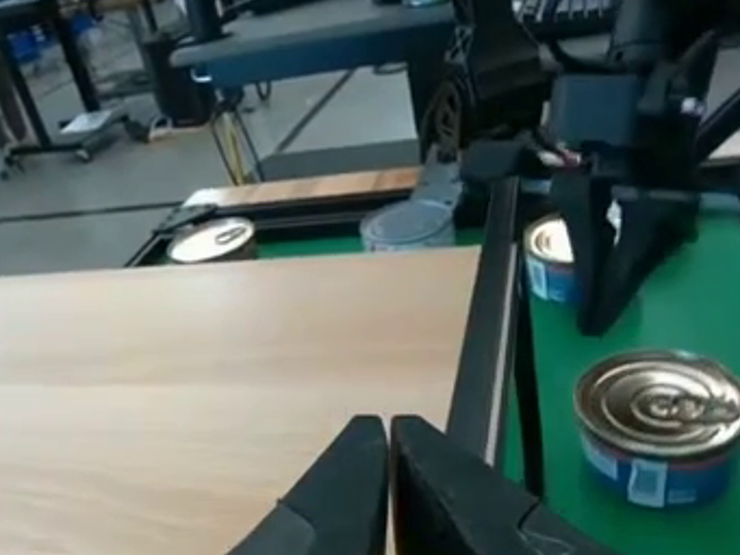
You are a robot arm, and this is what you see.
1. Need the camera-distance difference: the point at (196, 373) minus the point at (389, 473).
Close to 19.2 centimetres.
2. I need to know which is nearer the camera, the point at (402, 50) or the point at (18, 170).
Pretty sure it's the point at (402, 50).
3. Under 20 centimetres from the camera, the point at (437, 478)? Yes or no?
yes
4. How far does the point at (356, 59) lie from the point of view of this shot?
Maybe 96.0 centimetres.
5. Guess how far the point at (333, 3) is from the lens.
Around 112.7 centimetres.
6. Find the distance between the point at (196, 373) and the point at (437, 478).
Approximately 21.4 centimetres.
